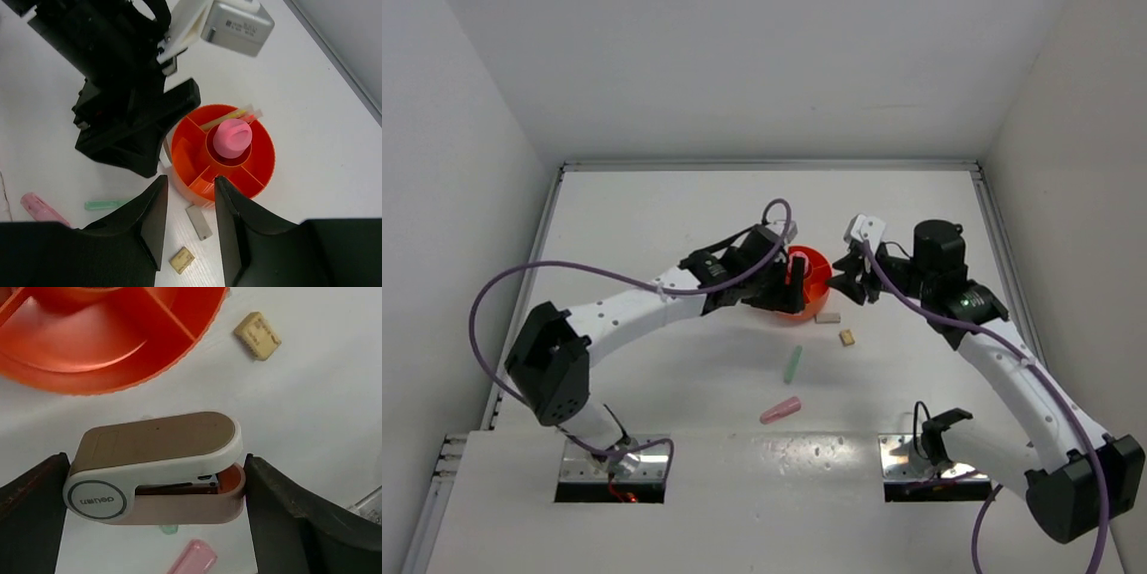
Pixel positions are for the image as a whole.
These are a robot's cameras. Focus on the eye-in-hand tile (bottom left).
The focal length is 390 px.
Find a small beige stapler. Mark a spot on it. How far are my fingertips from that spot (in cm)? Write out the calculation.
Where the fingertips would meet: pixel (156, 464), depth ≈ 14.9 cm
Small beige stapler: pixel (151, 441), depth ≈ 13.3 cm
Ahead = object depth - fingertip depth = 13.3 - 14.9 = -1.6 cm
Right of the fingertips ≈ -0.1 cm
Down from the fingertips ≈ -1.0 cm
Straight-line distance = √(ahead² + right² + down²) = √((-1.6)² + (-0.1)² + (-1.0)²) = 1.9 cm
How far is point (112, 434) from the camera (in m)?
0.142
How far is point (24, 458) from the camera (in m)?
0.264
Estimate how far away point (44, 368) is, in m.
0.226
